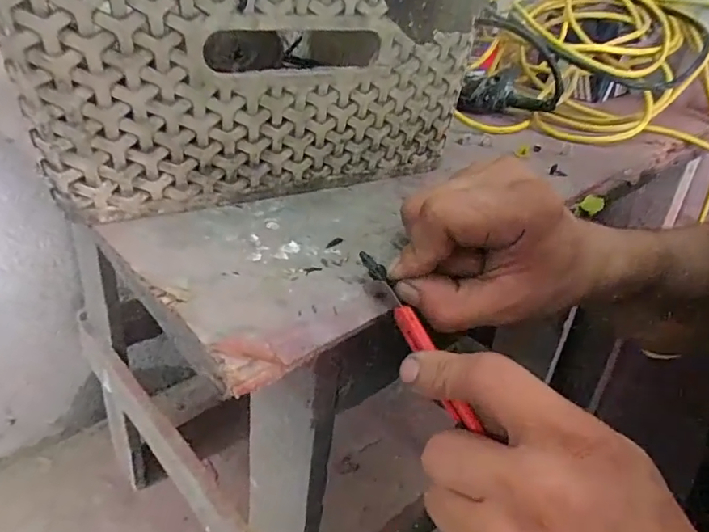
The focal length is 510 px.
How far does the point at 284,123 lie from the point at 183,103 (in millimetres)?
59

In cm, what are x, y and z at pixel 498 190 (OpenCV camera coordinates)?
(6.4, -3.4, 22.3)

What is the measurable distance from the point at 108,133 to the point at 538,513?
254 millimetres

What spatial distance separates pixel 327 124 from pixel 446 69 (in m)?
0.095

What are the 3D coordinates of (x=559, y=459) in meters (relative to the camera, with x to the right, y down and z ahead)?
(0.073, 0.069, 0.178)

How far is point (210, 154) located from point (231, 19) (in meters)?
0.071

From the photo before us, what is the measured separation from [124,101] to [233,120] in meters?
0.055

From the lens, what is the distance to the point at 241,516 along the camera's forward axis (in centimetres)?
51.0

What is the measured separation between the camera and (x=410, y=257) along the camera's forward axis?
23.4 cm

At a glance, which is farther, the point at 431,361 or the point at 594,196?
the point at 594,196

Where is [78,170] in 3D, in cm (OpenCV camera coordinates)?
(-13.9, -4.8, 26.0)

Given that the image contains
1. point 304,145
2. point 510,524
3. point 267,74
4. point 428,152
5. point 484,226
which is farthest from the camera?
point 428,152

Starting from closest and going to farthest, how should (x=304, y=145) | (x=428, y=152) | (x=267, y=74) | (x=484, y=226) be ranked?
(x=484, y=226) → (x=267, y=74) → (x=304, y=145) → (x=428, y=152)

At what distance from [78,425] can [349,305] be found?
2.999 ft

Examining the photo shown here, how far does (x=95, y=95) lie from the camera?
0.245 metres

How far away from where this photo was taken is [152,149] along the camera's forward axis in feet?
0.887

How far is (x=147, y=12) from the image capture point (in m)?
0.236

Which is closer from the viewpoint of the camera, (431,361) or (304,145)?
(431,361)

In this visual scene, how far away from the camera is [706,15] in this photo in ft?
1.871

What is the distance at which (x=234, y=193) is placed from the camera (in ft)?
1.011

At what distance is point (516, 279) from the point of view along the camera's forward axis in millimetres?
234

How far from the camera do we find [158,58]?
0.248 metres

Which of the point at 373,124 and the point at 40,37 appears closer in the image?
the point at 40,37
